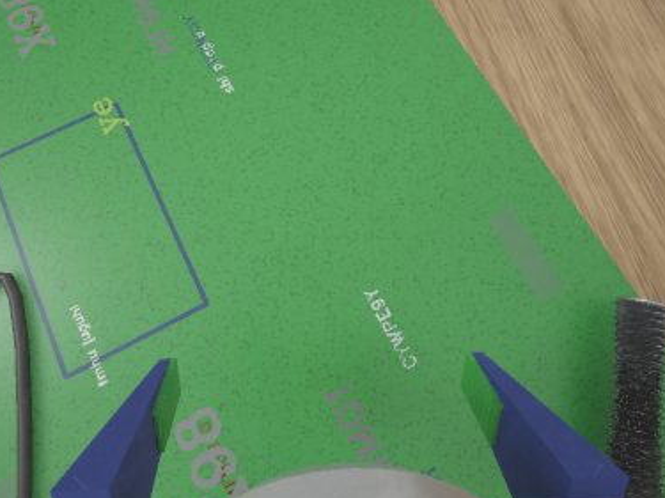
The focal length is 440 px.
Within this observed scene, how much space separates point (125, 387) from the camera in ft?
0.644

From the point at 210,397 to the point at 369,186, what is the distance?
0.123 meters

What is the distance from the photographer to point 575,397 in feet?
0.704

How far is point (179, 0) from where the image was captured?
0.223m

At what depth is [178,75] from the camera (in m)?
0.217

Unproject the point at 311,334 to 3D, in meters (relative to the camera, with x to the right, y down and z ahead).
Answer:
(-0.012, 0.038, 0.207)

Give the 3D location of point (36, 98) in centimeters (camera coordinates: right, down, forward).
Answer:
(-15.8, -8.0, 20.8)

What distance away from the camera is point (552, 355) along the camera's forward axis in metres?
0.216

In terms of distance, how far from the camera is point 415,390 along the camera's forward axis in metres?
0.208

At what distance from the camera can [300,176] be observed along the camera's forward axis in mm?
216

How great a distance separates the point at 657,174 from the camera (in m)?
0.234

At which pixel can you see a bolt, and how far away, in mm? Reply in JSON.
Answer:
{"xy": [641, 465], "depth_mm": 191}
